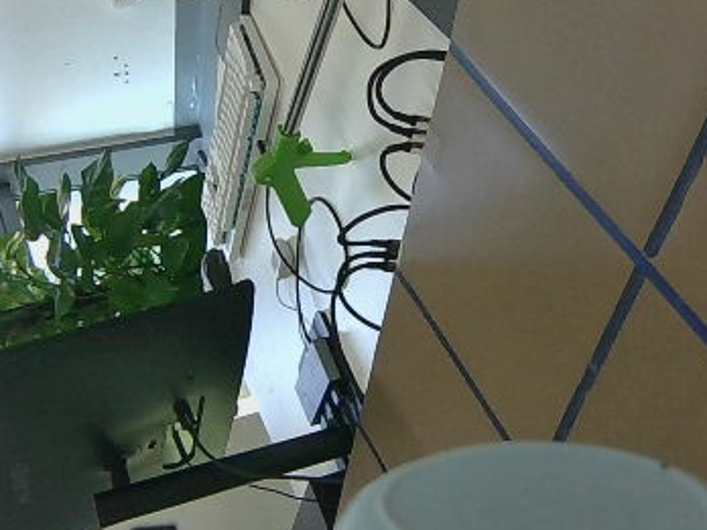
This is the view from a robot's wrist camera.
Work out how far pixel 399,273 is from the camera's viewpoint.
About 858 millimeters from the camera.
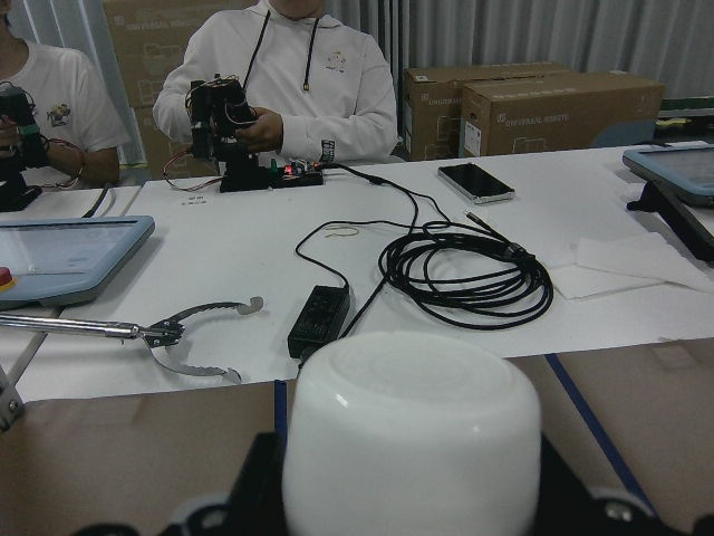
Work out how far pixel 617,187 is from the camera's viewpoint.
About 934 millimeters from the camera.
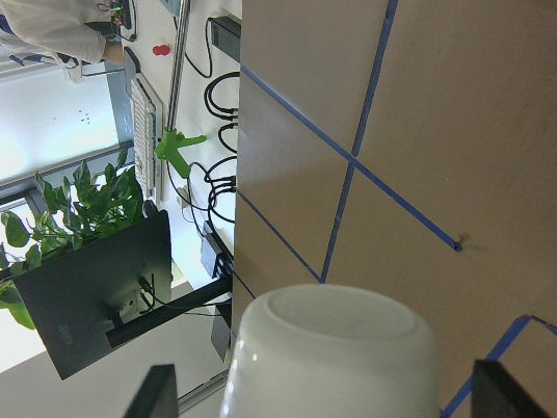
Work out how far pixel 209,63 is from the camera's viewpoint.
About 893 millimeters from the camera.
